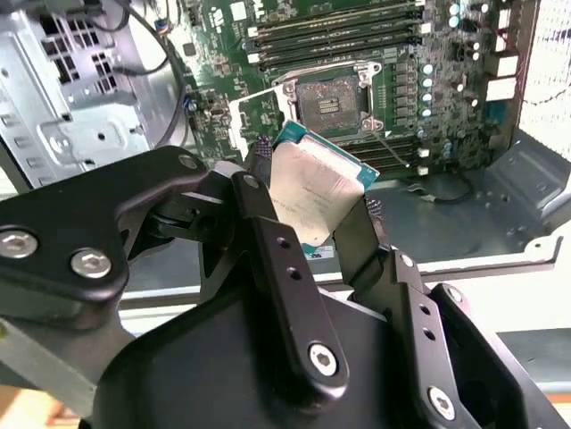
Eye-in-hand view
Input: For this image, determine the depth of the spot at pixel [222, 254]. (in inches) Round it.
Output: ~4 inches.
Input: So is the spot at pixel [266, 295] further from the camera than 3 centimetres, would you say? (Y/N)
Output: Y.
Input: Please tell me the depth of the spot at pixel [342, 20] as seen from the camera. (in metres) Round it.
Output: ~0.31 metres.
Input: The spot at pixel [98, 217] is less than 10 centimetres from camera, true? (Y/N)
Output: Y.
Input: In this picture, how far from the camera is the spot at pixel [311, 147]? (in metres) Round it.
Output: ~0.14 metres.
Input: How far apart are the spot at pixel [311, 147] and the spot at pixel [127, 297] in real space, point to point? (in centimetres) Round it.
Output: ~23 centimetres.
